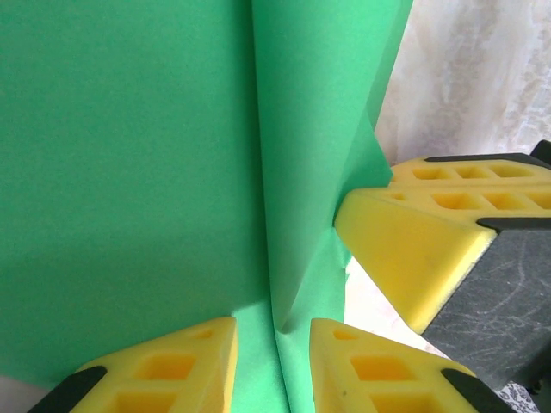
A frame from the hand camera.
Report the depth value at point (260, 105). 2.8 inches
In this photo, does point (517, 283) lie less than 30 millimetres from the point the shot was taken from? No
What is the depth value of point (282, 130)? 2.8 inches
